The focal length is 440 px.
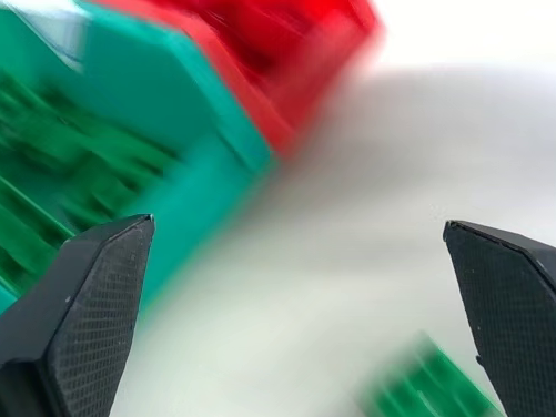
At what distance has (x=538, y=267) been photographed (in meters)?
0.07

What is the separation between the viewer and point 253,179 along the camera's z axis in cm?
17.5

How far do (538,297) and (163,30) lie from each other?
150 millimetres

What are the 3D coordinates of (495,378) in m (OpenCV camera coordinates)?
(0.041, 0.032, 0.082)

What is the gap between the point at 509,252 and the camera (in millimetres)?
78

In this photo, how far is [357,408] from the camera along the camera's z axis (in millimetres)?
149

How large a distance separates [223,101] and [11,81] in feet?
0.42

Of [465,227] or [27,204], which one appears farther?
[27,204]

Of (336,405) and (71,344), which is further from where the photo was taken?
(336,405)

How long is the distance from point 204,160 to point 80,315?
10.6 cm

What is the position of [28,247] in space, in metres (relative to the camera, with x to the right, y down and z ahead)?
(-0.099, 0.016, 0.170)

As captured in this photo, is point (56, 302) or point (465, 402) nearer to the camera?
point (56, 302)

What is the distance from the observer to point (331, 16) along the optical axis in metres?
0.25

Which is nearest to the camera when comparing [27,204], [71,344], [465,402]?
[71,344]

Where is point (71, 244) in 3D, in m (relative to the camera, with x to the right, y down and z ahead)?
(-0.036, 0.006, 0.075)

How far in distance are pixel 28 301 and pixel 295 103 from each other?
0.15 meters

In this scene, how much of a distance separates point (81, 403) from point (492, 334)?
0.07m

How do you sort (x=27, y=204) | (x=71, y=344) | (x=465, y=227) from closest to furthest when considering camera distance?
1. (x=71, y=344)
2. (x=465, y=227)
3. (x=27, y=204)

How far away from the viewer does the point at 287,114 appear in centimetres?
18.7

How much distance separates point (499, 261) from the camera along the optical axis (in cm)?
8.1

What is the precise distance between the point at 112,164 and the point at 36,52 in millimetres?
84

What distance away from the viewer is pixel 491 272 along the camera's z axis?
8.4 cm

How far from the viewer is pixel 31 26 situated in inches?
7.87
